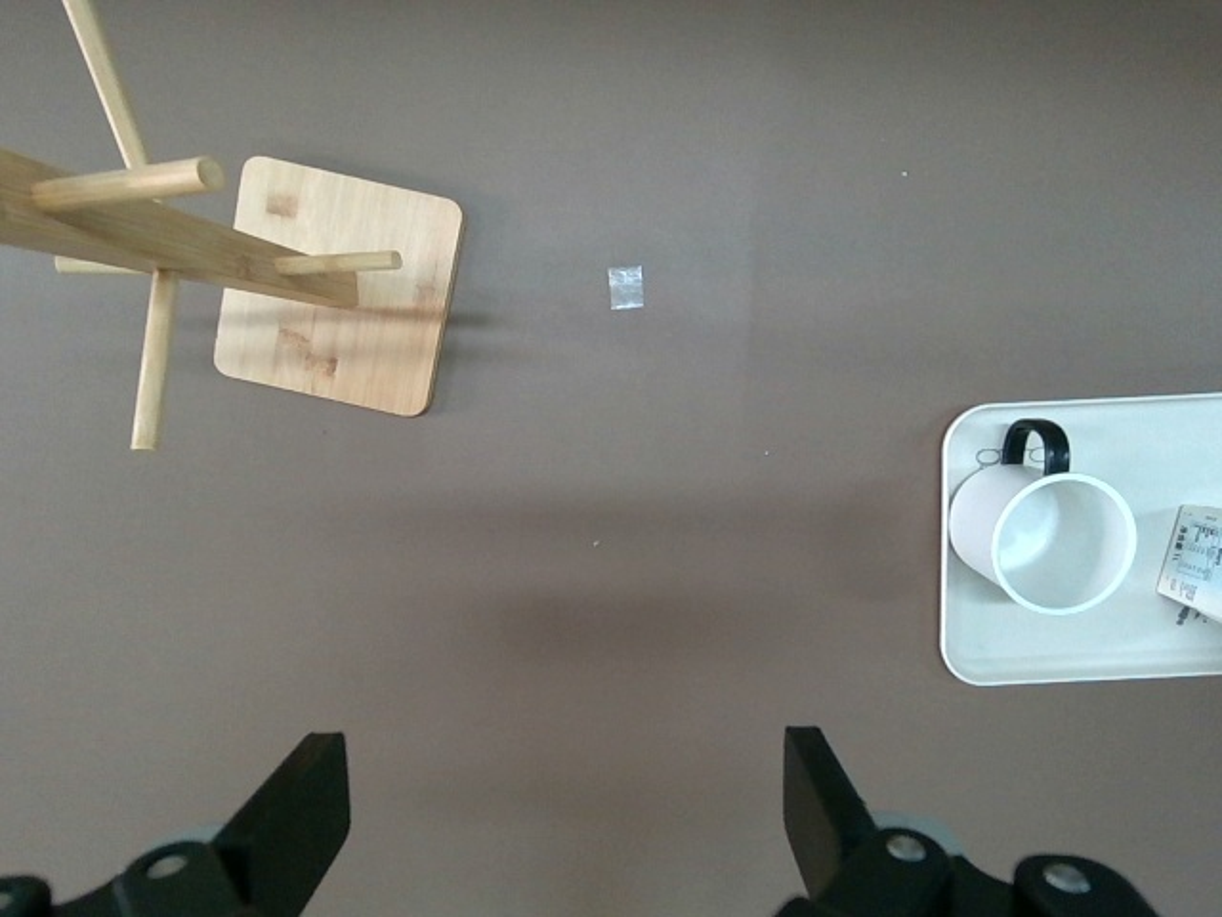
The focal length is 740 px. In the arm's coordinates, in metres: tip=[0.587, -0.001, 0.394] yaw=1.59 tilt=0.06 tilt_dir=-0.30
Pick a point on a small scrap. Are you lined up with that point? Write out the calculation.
Small scrap: at (627, 283)
Spot straight below the gripper: (614, 470)
Error right in the image: about 0.012 m
Error up in the image: about 0.137 m
Image right, in the arm's axes = (cos(yaw), sin(yaw)) = (cos(1.59), sin(1.59)) = (-0.019, 1.000)
Image up, in the arm's axes = (-sin(yaw), cos(yaw)) = (-1.000, -0.019)
Move = error right * image right + error up * image up = 0.012 * (-0.019, 1.000) + 0.137 * (-1.000, -0.019) = (-0.137, 0.009) m
New position = tip + move = (0.587, -0.001) + (-0.137, 0.009) = (0.450, 0.008) m
Length of the move = sqrt((-0.137)^2 + 0.009^2) = 0.137 m
Lined up (within 0.02 m)? 0.137 >= 0.02, so no
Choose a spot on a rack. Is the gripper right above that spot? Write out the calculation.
Rack: at (337, 289)
Spot straight below the gripper: (614, 470)
Error right in the image: about -0.184 m
Error up in the image: about 0.133 m
Image right, in the arm's axes = (cos(yaw), sin(yaw)) = (cos(1.59), sin(1.59)) = (-0.019, 1.000)
Image up, in the arm's axes = (-sin(yaw), cos(yaw)) = (-1.000, -0.019)
Move = error right * image right + error up * image up = -0.184 * (-0.019, 1.000) + 0.133 * (-1.000, -0.019) = (-0.130, -0.187) m
New position = tip + move = (0.587, -0.001) + (-0.130, -0.187) = (0.457, -0.188) m
Length of the move = sqrt((-0.130)^2 + (-0.187)^2) = 0.228 m
Lined up (within 0.02 m)? 0.228 >= 0.02, so no
